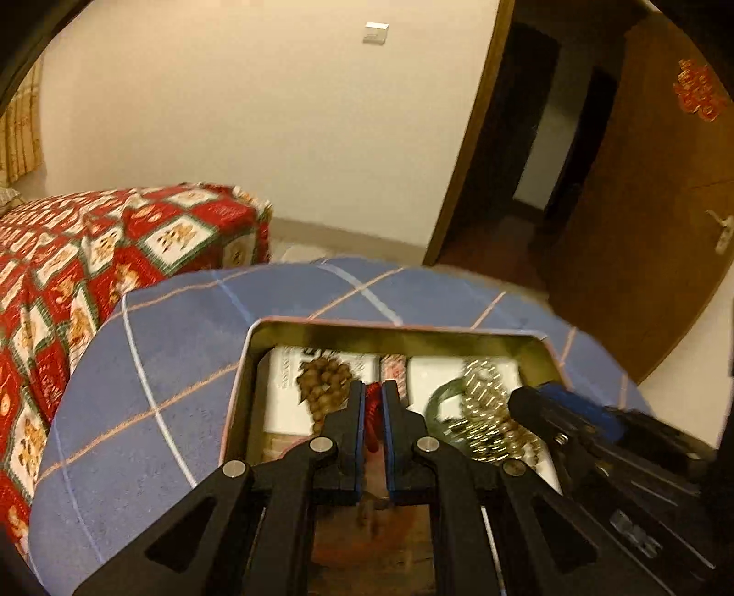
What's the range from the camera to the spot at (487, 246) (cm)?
176.8 cm
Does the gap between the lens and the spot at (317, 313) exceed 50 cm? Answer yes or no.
no
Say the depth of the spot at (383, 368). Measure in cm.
18.6 cm
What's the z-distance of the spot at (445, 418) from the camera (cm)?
15.5 cm
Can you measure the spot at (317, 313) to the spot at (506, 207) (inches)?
122.5 in
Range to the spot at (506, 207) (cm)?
265.7 cm
